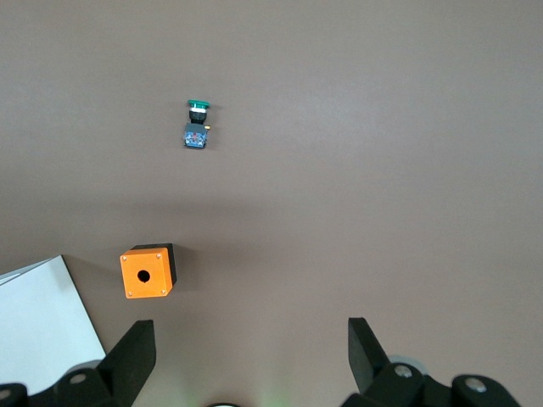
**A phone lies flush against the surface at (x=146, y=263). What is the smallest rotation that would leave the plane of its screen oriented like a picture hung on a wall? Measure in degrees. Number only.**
88

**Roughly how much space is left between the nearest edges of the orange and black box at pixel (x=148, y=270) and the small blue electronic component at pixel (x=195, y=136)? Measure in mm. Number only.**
177

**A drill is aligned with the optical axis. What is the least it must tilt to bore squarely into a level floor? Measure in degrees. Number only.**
10

